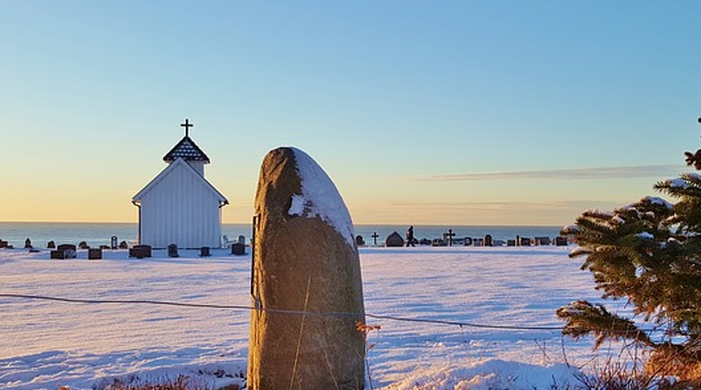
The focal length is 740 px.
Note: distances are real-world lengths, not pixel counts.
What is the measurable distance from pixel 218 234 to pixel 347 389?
3197 centimetres

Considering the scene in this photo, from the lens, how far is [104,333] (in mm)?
12744

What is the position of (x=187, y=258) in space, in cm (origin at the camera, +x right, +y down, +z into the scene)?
(-718, 282, 3275)

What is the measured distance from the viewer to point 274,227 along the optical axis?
751 cm

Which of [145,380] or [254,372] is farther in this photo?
[145,380]

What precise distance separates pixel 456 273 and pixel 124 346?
14860mm

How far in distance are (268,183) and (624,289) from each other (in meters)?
3.77

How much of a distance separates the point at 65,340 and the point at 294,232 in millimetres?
6348

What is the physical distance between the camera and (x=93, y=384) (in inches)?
344

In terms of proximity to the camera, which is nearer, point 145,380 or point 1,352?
point 145,380

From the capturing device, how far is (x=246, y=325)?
14127 mm

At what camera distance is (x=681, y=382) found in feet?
17.8

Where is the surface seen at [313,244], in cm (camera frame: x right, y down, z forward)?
(-37, 51, 745)

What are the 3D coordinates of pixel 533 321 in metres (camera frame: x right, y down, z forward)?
(3.35, 2.33, 13.28)

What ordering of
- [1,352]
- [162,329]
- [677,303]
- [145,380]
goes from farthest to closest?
1. [162,329]
2. [1,352]
3. [145,380]
4. [677,303]

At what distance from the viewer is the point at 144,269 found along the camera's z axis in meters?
26.1

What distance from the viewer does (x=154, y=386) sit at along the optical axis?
807cm

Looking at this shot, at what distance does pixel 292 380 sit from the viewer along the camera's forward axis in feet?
23.6

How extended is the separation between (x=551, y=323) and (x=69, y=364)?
828 centimetres

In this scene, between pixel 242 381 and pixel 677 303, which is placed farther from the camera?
pixel 242 381

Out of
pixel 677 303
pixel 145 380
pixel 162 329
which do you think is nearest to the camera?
pixel 677 303

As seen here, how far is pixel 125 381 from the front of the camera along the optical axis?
28.9 ft

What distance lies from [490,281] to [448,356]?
39.2ft
